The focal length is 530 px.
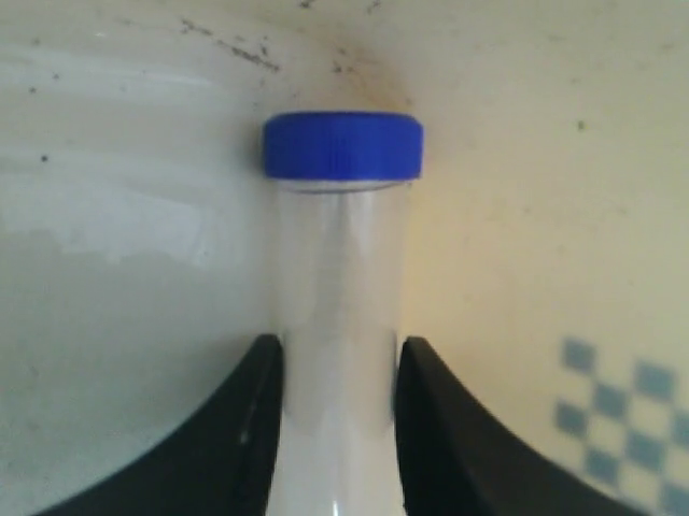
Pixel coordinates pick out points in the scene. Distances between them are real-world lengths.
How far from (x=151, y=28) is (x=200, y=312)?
0.058m

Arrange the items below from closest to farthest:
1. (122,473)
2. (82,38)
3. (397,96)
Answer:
1. (122,473)
2. (82,38)
3. (397,96)

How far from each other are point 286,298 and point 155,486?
2.36 inches

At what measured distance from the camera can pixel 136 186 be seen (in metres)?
0.104

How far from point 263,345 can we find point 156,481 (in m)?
0.045

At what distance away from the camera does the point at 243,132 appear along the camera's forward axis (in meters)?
0.113

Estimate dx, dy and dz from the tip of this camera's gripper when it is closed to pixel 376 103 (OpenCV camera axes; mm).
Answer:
(8, -63, 4)

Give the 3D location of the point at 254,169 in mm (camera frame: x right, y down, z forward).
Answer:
(-19, -15, 116)

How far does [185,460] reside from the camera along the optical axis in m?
0.070

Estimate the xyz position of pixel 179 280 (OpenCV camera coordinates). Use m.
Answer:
(-0.034, 0.009, 0.111)

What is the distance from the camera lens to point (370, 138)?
10.2 centimetres

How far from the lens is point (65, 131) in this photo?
0.320 feet

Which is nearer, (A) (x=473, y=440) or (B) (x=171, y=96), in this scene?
(A) (x=473, y=440)

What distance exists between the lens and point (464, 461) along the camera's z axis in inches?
2.79

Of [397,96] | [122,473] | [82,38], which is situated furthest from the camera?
[397,96]

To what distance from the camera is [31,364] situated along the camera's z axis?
102 millimetres

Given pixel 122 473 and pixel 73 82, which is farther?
pixel 73 82

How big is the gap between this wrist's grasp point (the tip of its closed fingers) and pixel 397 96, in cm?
6.5

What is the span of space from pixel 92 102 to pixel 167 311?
4.3 centimetres

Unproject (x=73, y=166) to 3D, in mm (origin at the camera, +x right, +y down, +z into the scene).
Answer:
(-50, -13, 99)

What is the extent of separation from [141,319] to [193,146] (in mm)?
37

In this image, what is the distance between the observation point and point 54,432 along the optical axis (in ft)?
0.348

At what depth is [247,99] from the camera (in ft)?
0.373

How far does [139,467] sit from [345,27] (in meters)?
0.091
